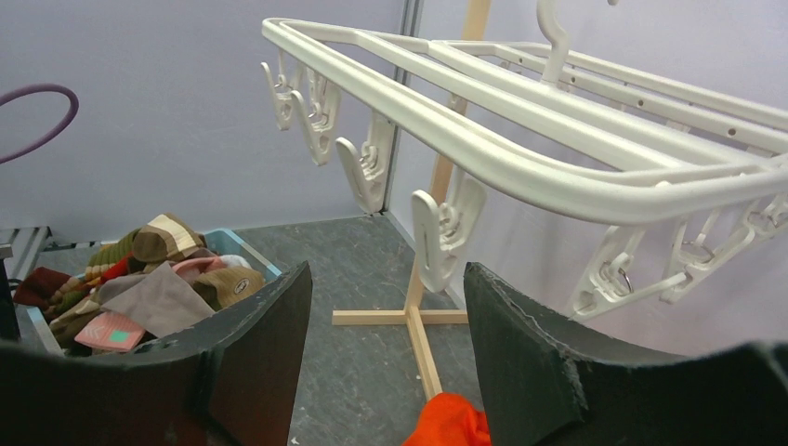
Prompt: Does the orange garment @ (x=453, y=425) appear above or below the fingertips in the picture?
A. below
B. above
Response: A.

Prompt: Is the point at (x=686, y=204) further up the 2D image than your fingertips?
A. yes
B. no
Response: A.

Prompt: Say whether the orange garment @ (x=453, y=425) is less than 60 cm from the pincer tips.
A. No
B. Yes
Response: B.

